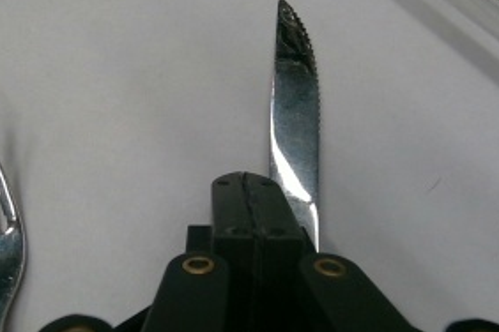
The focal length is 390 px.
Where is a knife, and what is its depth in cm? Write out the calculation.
Location: (296, 113)
Edge pixels: (269, 124), (319, 124)
Size in the image = 319 - 269 = 50 px
Actual size ~ 1.6 cm
Depth = focal length * actual size / size in the image = 390 * 1.6 / 50 = 12.5 cm
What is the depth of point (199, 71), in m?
0.13
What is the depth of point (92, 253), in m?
0.11
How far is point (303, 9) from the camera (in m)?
0.14
